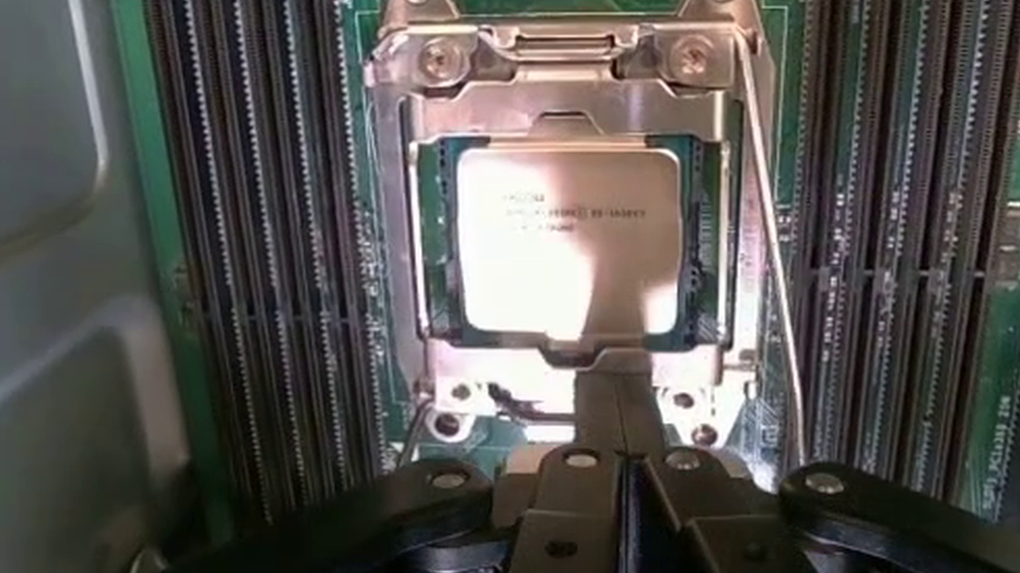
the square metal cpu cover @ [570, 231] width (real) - 4.3 cm
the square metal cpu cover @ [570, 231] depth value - 15.5 cm
